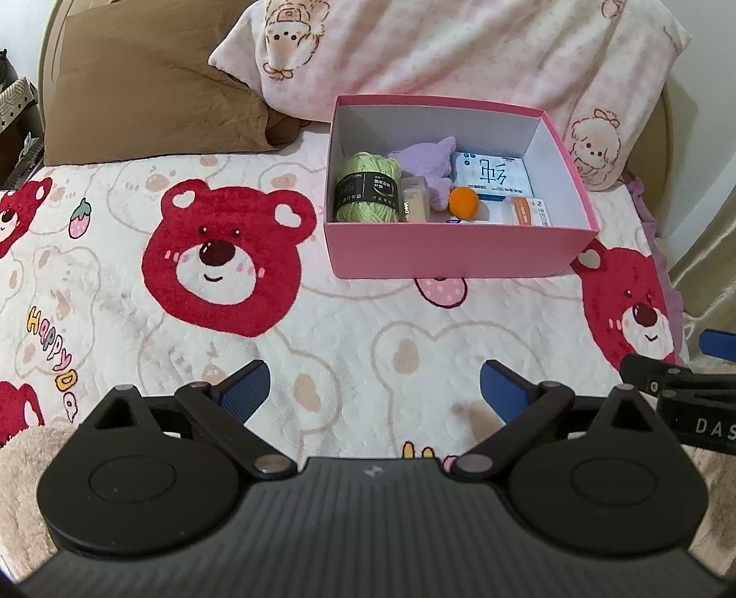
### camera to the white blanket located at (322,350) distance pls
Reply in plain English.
About 0.346 m.

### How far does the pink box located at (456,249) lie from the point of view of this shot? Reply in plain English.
It's 0.334 m away.

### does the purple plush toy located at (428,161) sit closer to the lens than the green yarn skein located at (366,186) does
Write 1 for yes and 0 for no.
0

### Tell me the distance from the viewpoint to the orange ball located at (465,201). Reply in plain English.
The depth is 0.403 m.

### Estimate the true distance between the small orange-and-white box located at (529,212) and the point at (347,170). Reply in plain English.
Looks like 0.233 m.

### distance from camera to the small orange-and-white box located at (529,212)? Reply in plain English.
About 0.398 m from the camera.

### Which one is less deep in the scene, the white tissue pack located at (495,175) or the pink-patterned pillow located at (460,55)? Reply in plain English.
The pink-patterned pillow.

